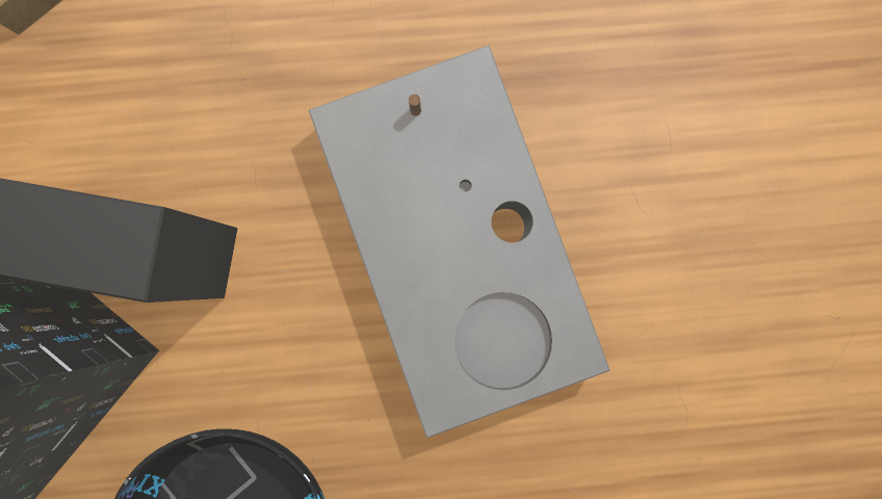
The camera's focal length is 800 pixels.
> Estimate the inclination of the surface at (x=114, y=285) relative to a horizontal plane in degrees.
0°.
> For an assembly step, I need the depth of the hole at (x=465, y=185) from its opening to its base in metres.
0.007 meters.
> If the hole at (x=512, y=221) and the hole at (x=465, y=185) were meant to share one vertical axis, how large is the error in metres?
0.024 meters.
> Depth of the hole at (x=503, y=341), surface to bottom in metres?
0.007 meters.
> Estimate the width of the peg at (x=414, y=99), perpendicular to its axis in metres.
0.004 meters.
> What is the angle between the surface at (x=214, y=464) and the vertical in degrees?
90°.
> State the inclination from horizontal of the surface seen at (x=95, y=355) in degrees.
90°.
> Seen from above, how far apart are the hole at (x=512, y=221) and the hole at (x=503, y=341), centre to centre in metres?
0.047 meters.
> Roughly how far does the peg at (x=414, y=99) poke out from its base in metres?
0.019 meters.
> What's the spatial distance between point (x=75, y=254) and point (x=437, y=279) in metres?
0.131 meters.
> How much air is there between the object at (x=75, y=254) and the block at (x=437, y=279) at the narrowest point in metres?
0.049 meters.
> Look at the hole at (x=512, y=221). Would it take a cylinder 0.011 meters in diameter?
Yes.
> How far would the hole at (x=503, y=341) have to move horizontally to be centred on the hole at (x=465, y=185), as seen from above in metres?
0.063 meters.
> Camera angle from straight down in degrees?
3°.
